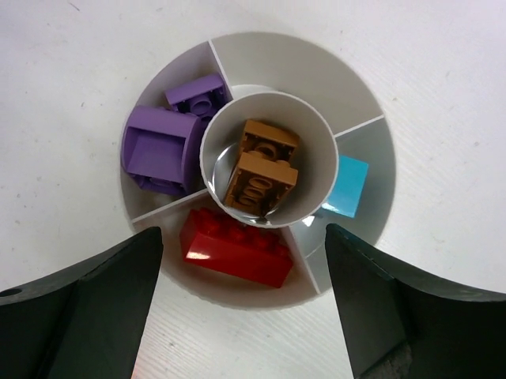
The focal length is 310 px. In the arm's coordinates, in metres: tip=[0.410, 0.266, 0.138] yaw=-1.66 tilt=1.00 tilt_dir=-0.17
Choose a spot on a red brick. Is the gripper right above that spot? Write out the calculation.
Red brick: at (238, 247)
Going straight down, the gripper lands at: (239, 232)
Gap right in the image: about -0.001 m
Gap up in the image: about -0.008 m
Image right, in the arm's axes = (cos(yaw), sin(yaw)) = (cos(-1.66), sin(-1.66)) = (-0.089, -0.996)
Image up, in the arm's axes = (-sin(yaw), cos(yaw)) = (0.996, -0.089)
Move = gap right * image right + gap up * image up = -0.001 * (-0.089, -0.996) + (-0.008) * (0.996, -0.089) = (-0.008, 0.002) m
New position = tip + move = (0.410, 0.266) + (-0.008, 0.002) = (0.402, 0.268) m
Distance to move = sqrt((-0.008)^2 + 0.002^2) = 0.008 m
Lined up (within 0.02 m)? 0.008 < 0.02, so yes
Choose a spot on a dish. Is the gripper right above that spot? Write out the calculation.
Dish: at (277, 59)
Going straight down, the gripper lands at: (239, 232)
Gap right in the image: about 0.021 m
Gap up in the image: about 0.098 m
Image right, in the arm's axes = (cos(yaw), sin(yaw)) = (cos(-1.66), sin(-1.66)) = (-0.089, -0.996)
Image up, in the arm's axes = (-sin(yaw), cos(yaw)) = (0.996, -0.089)
Move = gap right * image right + gap up * image up = 0.021 * (-0.089, -0.996) + 0.098 * (0.996, -0.089) = (0.096, -0.030) m
New position = tip + move = (0.410, 0.266) + (0.096, -0.030) = (0.506, 0.236) m
Distance to move = sqrt(0.096^2 + (-0.030)^2) = 0.101 m
Lined up (within 0.02 m)? 0.101 >= 0.02, so no
